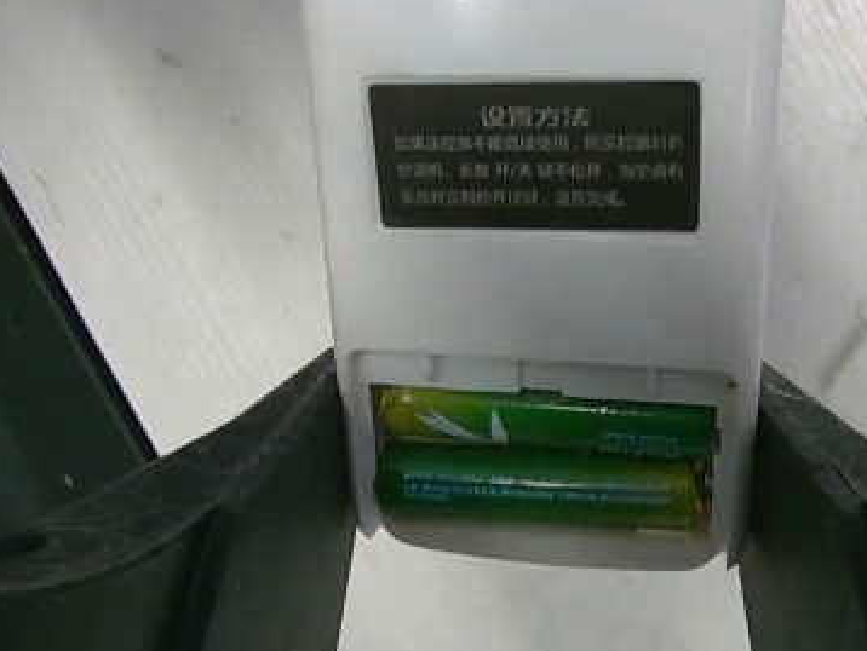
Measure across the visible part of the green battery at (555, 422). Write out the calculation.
True size ≈ 4.3 cm
Opposite edges: (377, 409), (715, 434)
Apparent size = √((715 − 377)² + (434 − 409)²) = 339 px
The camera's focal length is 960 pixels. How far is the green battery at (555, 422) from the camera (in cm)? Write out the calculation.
Depth = focal length × true size ÷ apparent size = 960 × 4.3 ÷ 339 = 12.2 cm
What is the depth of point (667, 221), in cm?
10.7
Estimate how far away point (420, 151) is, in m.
0.11
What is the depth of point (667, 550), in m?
0.12
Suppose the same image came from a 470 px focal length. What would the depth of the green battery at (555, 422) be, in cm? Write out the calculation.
Depth = focal length × true size ÷ apparent size = 470 × 4.3 ÷ 339 = 6.0 cm
